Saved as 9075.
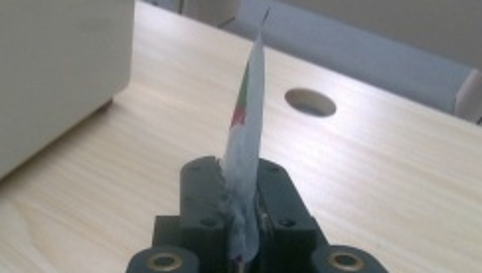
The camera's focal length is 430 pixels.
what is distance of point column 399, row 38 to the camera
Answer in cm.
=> 148.3
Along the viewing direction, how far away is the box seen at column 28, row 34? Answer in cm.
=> 21.0
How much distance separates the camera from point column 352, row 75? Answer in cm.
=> 192.0
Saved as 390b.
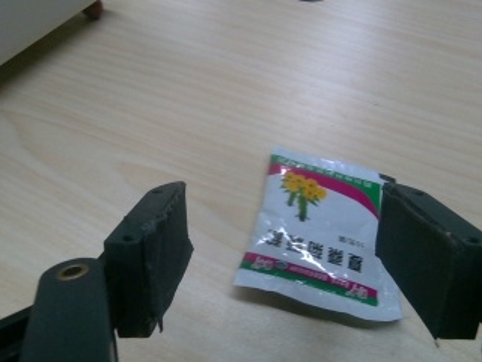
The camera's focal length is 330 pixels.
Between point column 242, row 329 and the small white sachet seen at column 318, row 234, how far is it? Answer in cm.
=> 5.1
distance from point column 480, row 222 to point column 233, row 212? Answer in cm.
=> 12.6
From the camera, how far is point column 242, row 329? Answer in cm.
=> 12.8
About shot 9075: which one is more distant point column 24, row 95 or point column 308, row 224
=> point column 24, row 95
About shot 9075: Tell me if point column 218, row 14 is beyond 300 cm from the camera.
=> No.
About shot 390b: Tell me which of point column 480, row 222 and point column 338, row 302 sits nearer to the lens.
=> point column 338, row 302
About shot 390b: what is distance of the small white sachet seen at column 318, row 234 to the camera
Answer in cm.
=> 14.3
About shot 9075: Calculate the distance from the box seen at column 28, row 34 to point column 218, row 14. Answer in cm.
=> 181.4
